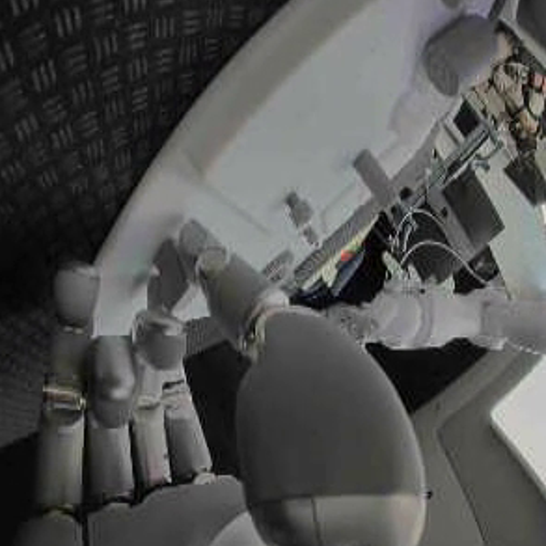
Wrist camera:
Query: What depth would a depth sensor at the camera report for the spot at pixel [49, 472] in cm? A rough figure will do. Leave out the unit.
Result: 5
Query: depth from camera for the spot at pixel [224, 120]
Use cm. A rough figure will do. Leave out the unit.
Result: 8
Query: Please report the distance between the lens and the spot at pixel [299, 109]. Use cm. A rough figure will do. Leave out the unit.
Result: 10
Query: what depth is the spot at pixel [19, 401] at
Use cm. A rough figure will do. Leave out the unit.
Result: 10
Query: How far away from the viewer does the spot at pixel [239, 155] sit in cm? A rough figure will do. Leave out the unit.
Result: 9
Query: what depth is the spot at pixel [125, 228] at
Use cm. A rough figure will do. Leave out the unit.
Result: 9
